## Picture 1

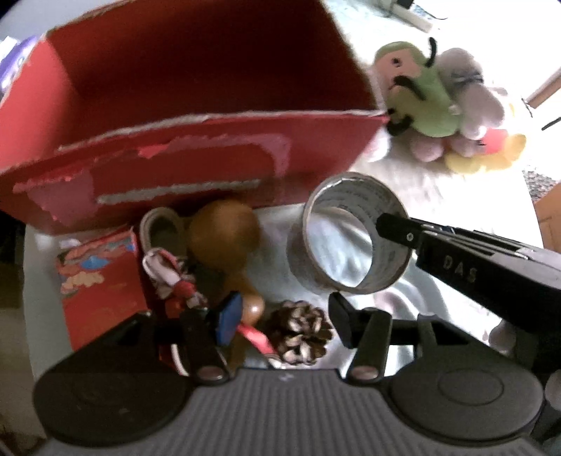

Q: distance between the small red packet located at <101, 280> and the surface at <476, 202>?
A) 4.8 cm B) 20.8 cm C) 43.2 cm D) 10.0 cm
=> C
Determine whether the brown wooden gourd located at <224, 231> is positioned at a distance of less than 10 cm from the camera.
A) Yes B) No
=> B
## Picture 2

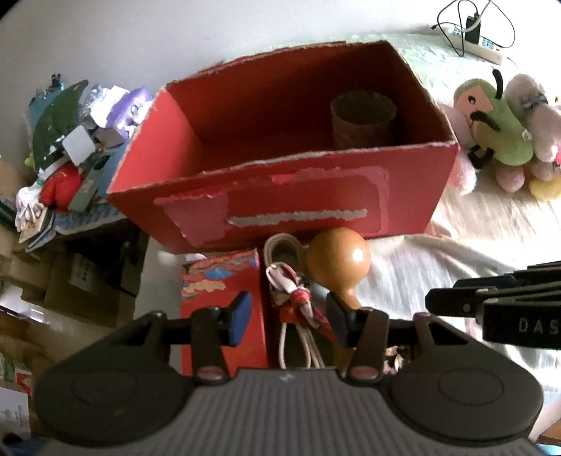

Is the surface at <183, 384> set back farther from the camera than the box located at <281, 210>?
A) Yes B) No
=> B
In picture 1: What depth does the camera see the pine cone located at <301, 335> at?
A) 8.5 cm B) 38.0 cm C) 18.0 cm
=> C
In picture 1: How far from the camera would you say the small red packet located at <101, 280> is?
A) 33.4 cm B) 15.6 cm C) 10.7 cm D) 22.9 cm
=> B
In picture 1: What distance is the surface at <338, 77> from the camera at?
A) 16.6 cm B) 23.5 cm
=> A
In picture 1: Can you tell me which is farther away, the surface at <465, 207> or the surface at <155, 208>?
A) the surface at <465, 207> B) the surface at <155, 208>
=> A
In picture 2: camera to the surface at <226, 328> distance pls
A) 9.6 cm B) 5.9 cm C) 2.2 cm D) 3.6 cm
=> A
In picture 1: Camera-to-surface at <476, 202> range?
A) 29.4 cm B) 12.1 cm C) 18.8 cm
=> A
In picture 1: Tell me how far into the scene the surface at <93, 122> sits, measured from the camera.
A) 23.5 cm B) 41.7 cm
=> A
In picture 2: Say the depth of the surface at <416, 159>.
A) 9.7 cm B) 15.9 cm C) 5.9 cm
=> B
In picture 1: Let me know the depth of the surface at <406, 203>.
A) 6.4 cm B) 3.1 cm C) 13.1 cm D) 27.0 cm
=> D
